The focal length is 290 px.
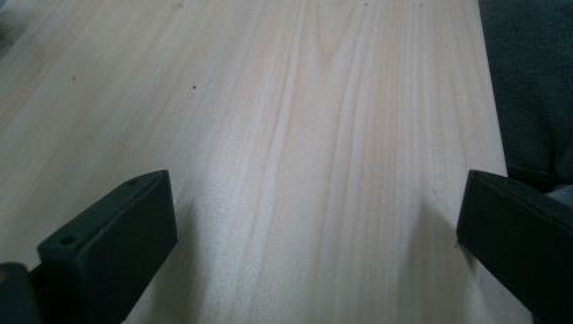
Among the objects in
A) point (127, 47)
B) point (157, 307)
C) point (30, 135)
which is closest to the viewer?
point (157, 307)

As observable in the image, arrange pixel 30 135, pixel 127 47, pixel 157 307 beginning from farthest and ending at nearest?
pixel 127 47 → pixel 30 135 → pixel 157 307

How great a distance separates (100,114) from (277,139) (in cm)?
7.3

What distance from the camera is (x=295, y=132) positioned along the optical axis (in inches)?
4.55

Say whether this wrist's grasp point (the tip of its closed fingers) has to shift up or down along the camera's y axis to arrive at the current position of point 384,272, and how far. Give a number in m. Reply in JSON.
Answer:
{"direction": "down", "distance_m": 0.027}

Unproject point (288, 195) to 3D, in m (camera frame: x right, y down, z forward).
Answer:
(0.001, 0.012, 0.104)

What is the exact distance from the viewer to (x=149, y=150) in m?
0.111

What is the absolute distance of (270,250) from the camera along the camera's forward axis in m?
0.095

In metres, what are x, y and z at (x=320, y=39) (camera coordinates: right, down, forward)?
(0.016, -0.058, 0.139)

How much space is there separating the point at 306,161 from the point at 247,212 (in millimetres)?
29

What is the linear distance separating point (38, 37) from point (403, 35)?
0.173 metres

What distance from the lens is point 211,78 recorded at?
12.7 centimetres

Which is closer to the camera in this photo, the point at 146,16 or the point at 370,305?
the point at 370,305

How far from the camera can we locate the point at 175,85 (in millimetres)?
125

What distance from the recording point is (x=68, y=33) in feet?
0.455

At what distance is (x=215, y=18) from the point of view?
145mm

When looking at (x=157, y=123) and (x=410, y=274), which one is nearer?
(x=410, y=274)

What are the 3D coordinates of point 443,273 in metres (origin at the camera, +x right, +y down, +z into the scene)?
(0.050, 0.036, 0.093)

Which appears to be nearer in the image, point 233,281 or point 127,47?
point 233,281

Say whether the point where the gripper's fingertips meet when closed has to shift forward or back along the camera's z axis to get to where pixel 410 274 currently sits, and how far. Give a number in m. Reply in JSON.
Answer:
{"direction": "back", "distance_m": 0.021}

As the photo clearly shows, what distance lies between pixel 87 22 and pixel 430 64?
0.165 m

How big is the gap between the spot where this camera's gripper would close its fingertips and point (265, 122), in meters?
0.030

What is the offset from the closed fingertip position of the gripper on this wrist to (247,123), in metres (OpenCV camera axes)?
(-0.025, -0.023, 0.004)

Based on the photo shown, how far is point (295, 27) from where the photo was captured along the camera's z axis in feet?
0.467

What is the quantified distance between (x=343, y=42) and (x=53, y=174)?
0.432ft

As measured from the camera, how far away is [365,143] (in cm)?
11.4

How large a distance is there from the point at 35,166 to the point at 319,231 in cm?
10.6
